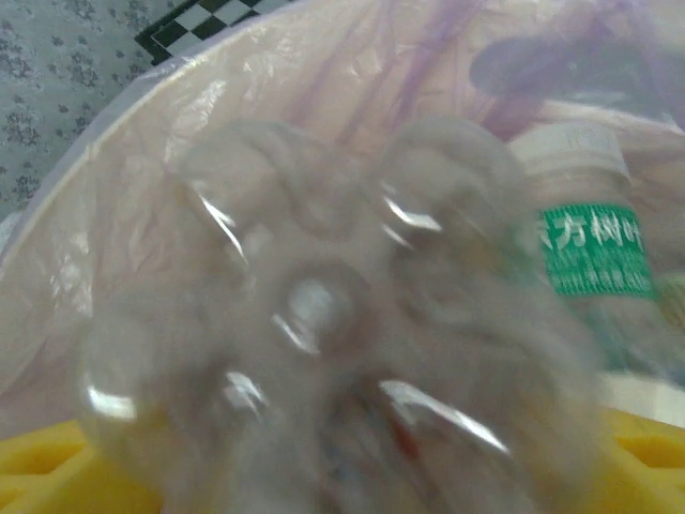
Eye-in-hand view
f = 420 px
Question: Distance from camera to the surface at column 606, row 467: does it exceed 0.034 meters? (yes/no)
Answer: yes

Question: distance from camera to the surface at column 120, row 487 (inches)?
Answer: 2.9

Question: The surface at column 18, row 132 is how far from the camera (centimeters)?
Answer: 54.6

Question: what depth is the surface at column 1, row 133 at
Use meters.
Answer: 0.532

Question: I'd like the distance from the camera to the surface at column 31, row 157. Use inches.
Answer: 22.5

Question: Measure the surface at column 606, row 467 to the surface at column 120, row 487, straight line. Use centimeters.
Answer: 8.1

